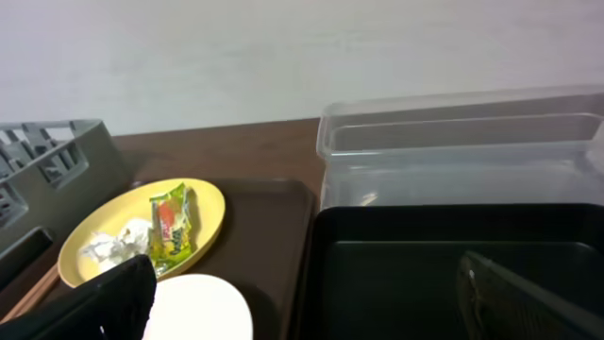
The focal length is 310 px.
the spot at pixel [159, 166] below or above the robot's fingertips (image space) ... above
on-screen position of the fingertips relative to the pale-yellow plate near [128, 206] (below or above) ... below
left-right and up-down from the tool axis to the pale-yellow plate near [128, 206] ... left: 0.23 m, then down: 0.15 m
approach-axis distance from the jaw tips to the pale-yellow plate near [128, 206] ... 0.28 m
